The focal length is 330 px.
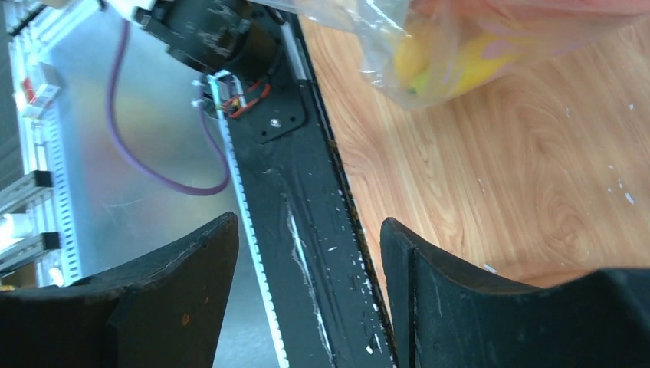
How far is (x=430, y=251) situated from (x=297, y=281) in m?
0.282

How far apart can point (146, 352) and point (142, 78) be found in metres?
0.516

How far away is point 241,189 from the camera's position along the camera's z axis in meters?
0.399

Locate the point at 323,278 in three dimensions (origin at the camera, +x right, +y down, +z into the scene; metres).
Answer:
(0.002, 0.102, 0.349)

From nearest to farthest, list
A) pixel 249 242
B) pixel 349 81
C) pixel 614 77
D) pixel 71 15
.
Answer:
pixel 614 77 → pixel 349 81 → pixel 249 242 → pixel 71 15

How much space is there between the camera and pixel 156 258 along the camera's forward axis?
0.302ft

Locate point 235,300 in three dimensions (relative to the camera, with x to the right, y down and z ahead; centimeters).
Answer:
(-10.3, 14.2, 39.4)

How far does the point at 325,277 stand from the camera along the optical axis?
0.347m

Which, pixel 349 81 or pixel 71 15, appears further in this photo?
pixel 71 15

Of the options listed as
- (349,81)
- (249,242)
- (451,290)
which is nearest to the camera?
(451,290)

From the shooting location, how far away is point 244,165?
397mm

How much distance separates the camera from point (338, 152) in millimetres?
354

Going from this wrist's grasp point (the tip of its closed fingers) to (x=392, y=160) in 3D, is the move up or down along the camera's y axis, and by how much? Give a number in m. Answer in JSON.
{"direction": "up", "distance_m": 0.039}

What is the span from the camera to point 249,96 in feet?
1.291

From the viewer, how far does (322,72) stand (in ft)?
1.193

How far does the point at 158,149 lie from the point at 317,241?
27.6 cm

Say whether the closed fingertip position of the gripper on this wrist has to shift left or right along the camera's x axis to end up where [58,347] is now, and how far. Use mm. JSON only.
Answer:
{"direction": "left", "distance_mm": 37}

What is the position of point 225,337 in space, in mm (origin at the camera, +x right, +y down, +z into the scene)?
(-116, 189, 397)

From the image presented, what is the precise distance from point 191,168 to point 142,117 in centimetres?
13.1

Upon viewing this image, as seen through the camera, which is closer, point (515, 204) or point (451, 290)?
point (451, 290)

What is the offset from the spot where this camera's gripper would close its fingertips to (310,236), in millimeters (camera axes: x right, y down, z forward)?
(-6, 41, 208)

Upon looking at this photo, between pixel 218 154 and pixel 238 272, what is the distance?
148 mm

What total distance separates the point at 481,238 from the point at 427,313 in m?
0.238

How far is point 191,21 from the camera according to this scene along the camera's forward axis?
26.6 cm

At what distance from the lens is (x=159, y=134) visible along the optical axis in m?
0.466

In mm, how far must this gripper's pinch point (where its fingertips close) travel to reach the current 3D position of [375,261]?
198
